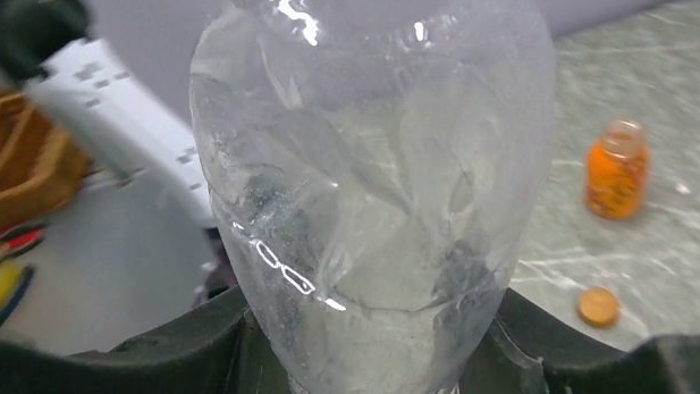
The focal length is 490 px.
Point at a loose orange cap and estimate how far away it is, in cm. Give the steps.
Position in the image: (595, 307)
Opposite edges: (576, 307), (618, 307)
Span in the image = 618 − 576 = 42 px
True span ≈ 4.1 cm
Distance = focal length × true span ÷ span in the image = 490 × 4.1 ÷ 42 = 47.8 cm
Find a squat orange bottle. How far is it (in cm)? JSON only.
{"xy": [615, 170], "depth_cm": 50.9}
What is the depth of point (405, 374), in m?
0.065
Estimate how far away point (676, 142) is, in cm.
61.2
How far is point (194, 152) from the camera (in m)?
0.462
